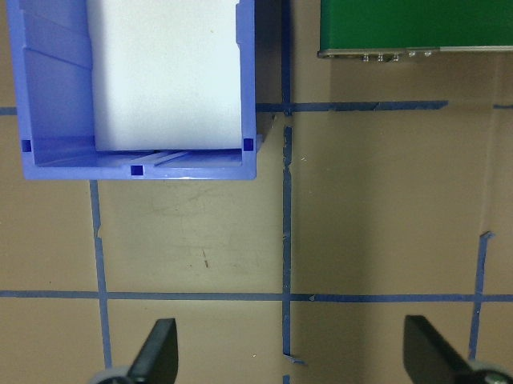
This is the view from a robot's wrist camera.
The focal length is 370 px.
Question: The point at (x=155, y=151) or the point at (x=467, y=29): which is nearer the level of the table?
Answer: The point at (x=155, y=151)

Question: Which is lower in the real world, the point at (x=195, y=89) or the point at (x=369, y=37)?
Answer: The point at (x=195, y=89)

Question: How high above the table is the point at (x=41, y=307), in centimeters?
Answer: Approx. 0.0 cm

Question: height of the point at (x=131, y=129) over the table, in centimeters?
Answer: Approx. 3.2 cm

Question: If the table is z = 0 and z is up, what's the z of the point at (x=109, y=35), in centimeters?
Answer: Approx. 3.1 cm

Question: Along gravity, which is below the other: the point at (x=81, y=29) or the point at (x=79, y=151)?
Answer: The point at (x=81, y=29)

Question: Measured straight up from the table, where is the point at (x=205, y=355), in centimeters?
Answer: Approx. 0.0 cm

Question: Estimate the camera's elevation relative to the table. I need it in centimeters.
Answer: Approx. 44.7 cm

